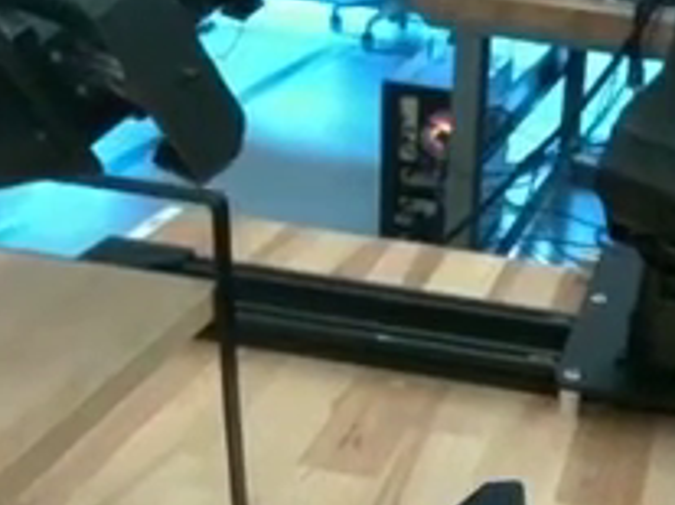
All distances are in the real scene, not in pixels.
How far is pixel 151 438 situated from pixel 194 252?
187mm

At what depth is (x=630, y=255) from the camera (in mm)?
716

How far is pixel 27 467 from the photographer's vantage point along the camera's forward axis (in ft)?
0.989

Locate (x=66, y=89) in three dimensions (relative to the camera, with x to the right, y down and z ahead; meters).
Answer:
(-0.070, -0.043, 0.314)

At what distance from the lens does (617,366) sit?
0.586 m

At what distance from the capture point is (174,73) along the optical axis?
0.899 feet

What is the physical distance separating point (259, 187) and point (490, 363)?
2473mm

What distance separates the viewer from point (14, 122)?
0.317 m

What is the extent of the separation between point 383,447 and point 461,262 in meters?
0.249

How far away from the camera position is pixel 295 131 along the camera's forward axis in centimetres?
352.2

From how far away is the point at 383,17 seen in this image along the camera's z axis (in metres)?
4.198

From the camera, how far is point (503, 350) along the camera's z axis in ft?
2.040

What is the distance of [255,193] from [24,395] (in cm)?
271.4

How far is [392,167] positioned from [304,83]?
4.805 feet

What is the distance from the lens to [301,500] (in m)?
0.519

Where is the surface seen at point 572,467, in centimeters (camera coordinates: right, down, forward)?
(12.1, 11.2, 53.7)

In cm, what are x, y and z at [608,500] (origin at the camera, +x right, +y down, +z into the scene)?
(13.3, 12.4, 50.8)

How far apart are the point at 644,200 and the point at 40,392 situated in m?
0.331
